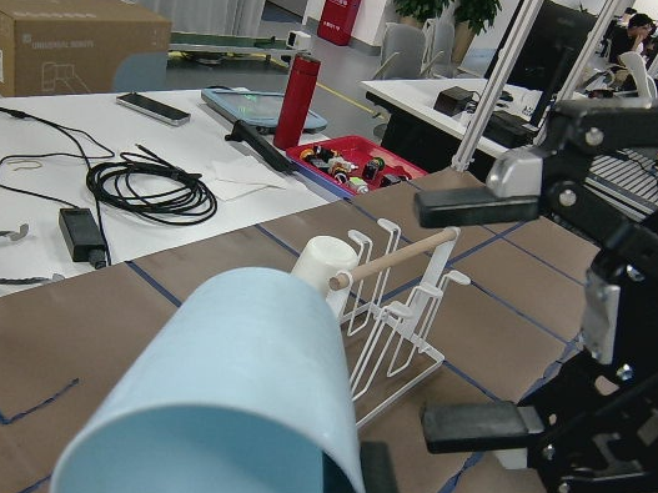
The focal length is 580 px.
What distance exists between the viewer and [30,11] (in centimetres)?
262.7

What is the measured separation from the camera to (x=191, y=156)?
4.110 ft

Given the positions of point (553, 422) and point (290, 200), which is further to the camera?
point (290, 200)

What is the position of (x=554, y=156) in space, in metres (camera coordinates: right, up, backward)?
(0.072, 0.029, -0.187)

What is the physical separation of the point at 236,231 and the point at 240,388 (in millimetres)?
794

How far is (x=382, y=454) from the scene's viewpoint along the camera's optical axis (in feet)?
0.485

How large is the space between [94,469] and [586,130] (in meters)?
0.172

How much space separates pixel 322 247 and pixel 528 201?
43.2 centimetres

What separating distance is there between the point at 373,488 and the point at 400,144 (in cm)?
220.1

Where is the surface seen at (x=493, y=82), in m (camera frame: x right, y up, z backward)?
(0.370, 0.367, -1.324)

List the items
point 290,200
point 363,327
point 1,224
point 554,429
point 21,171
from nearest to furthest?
point 554,429, point 363,327, point 1,224, point 21,171, point 290,200

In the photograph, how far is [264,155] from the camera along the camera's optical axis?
1344mm

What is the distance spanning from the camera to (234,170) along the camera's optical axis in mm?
1252

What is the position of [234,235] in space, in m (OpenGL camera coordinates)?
(-0.146, 0.017, -0.889)

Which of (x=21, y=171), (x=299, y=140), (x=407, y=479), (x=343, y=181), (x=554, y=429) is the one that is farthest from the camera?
(x=299, y=140)

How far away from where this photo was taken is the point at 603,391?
240mm

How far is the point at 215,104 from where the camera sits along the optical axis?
4.928 feet

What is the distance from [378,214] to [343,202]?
0.070 meters

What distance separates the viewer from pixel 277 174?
4.286ft

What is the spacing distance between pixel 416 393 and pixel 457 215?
556 millimetres

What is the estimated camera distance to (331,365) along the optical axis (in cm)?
15.1

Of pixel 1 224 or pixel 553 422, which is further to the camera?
pixel 1 224

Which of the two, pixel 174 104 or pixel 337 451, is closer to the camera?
pixel 337 451
